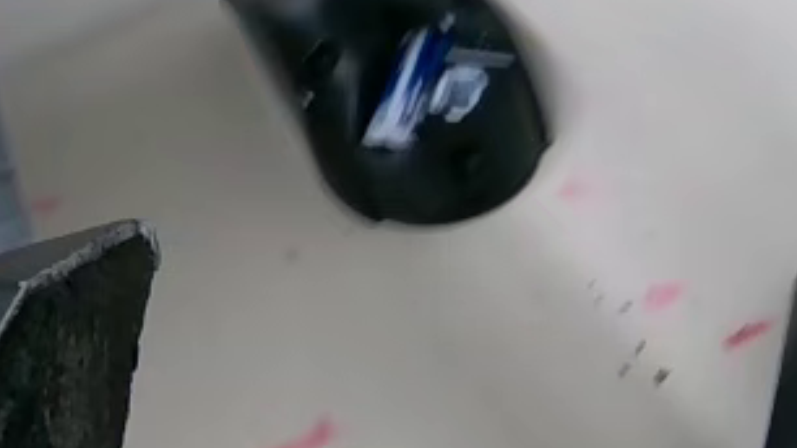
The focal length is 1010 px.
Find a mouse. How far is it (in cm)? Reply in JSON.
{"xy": [402, 76], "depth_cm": 24.5}
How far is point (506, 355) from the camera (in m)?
0.22
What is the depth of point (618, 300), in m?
0.22
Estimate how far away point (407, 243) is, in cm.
24.1
